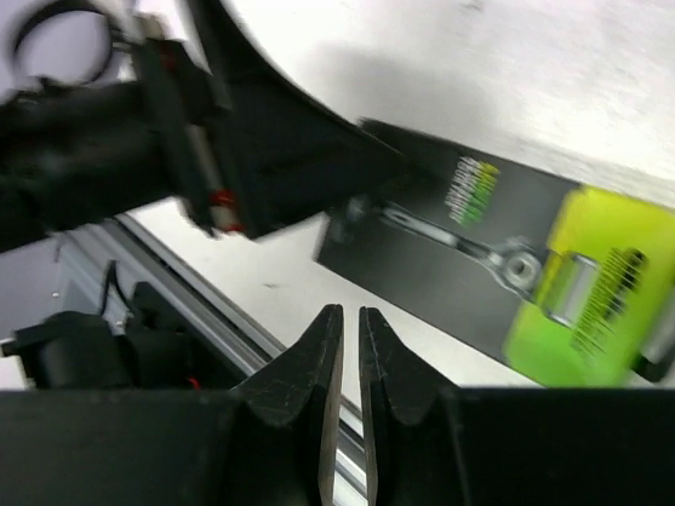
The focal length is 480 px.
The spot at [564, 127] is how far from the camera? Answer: 268 millimeters.
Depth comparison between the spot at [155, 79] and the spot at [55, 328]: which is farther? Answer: The spot at [55, 328].
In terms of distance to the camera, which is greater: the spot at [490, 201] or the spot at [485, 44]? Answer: The spot at [485, 44].
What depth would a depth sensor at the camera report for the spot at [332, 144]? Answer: 210 millimeters.
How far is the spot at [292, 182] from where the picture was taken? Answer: 203 millimeters.
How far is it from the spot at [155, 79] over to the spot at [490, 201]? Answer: 164 millimeters.
